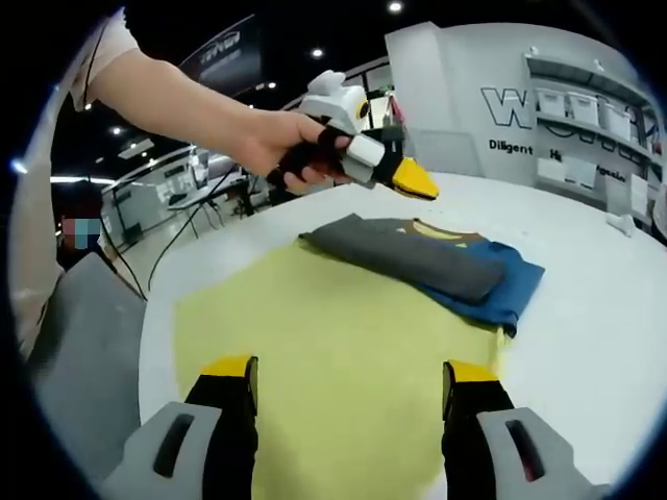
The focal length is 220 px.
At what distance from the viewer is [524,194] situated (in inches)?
21.82

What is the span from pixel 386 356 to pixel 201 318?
0.776 feet

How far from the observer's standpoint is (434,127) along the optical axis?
205.2cm

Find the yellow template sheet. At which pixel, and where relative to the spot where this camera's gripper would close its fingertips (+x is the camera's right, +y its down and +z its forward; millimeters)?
(334, 365), offset (-21, 31, 41)

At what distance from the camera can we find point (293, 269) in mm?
319

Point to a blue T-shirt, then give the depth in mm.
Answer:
(500,285), 194 mm

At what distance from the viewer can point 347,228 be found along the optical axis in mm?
405

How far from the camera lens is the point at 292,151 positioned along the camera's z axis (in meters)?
0.218

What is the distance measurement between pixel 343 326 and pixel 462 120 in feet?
8.717

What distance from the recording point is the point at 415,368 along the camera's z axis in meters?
0.153

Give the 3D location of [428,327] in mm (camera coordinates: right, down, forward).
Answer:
(76, 61, 187)

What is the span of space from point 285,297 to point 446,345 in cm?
18.9

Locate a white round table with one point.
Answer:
(625, 323)

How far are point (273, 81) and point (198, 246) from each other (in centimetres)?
488.3

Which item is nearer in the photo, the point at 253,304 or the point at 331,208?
the point at 253,304

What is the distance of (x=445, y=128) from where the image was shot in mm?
1986

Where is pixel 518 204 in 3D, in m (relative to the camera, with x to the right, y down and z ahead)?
(0.478, -0.156, 0.461)

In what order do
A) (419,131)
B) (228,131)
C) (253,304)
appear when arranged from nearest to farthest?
(228,131)
(253,304)
(419,131)

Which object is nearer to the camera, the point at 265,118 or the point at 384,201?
the point at 265,118

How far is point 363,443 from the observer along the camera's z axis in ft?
0.349
